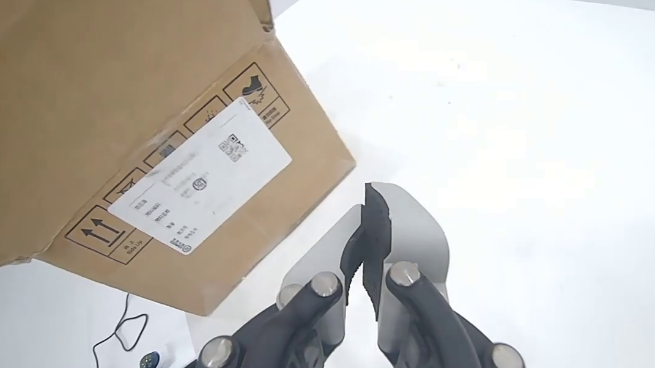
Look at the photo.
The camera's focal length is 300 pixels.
Question: Need the smooth white paper label at (202, 177)'s length.
Answer: 5.2 inches

Question: Edge to edge, how wide is the smooth white paper label at (202, 177)?
Answer: 3.0 inches

Question: Where along the depth axis is the smooth white paper label at (202, 177), counting from the camera?
Answer: 9.7 inches

Question: Estimate the true distance between the smooth white paper label at (202, 177) and the table at (539, 138).
Answer: 11.8 inches

